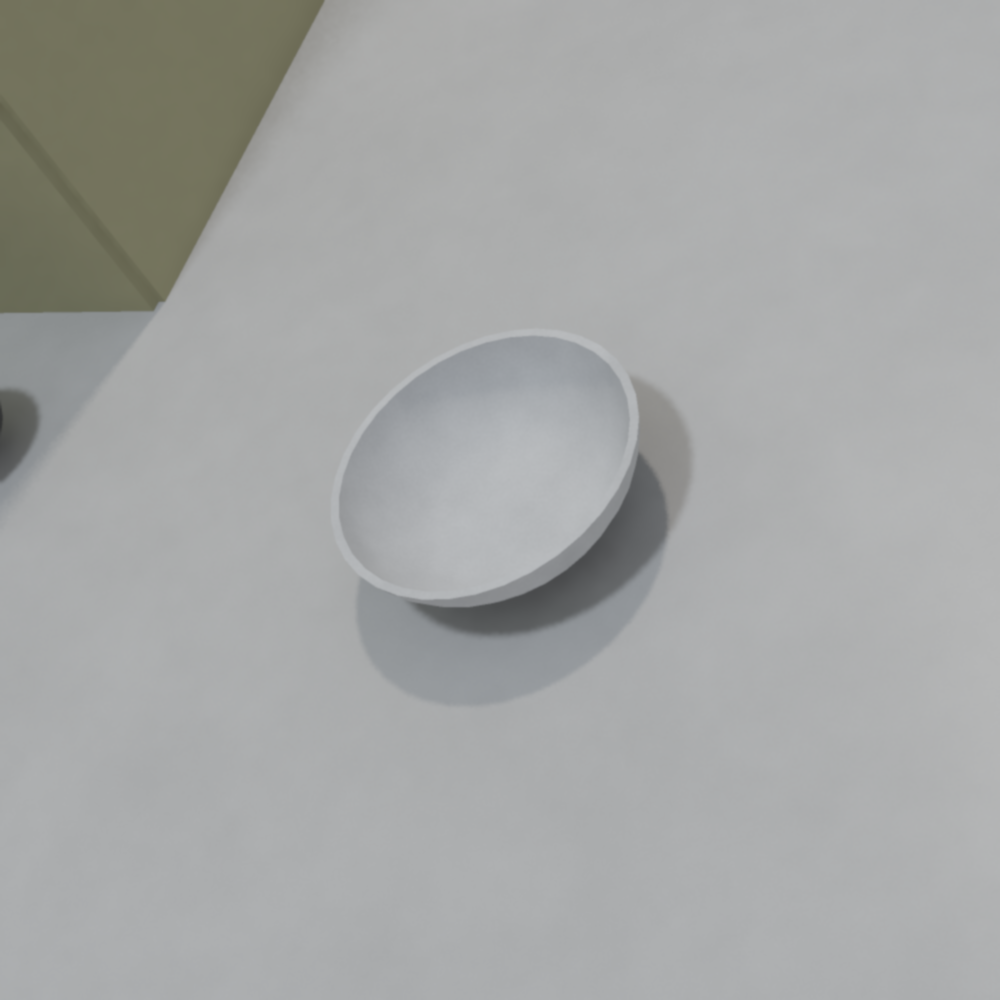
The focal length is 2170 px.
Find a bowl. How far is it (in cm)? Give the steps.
Location: (488, 469)
Edges: (338, 546), (635, 398)
Size in the image = √((635 - 338)² + (546 - 398)²) = 332 px
True size ≈ 10.8 cm
Depth = focal length × true size / size in the image = 2170 × 10.8 / 332 = 70.6 cm
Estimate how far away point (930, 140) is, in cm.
75.4
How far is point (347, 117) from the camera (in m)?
0.906
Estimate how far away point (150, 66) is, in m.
0.869
